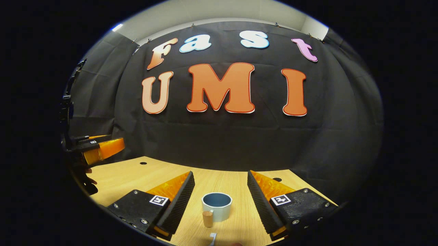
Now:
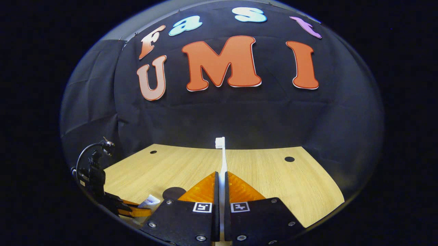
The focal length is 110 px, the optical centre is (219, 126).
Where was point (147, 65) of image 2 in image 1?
[153, 78]
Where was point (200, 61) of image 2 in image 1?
[203, 84]
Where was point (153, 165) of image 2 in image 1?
[142, 174]
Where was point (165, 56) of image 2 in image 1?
[172, 72]
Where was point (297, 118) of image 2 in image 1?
[286, 142]
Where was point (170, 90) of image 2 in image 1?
[171, 106]
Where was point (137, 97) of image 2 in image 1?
[137, 108]
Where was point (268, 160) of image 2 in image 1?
hidden
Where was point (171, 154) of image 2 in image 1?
[161, 169]
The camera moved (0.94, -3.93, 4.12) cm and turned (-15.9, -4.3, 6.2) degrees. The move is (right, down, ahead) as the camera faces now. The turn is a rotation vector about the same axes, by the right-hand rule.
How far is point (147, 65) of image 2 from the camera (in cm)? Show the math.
In image 1: (153, 78)
Lens distortion: too large to triangulate
Estimated depth ≈ 51.8 cm
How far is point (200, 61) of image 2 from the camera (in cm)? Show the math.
In image 1: (203, 84)
Lens distortion: too large to triangulate
Estimated depth ≈ 45.9 cm
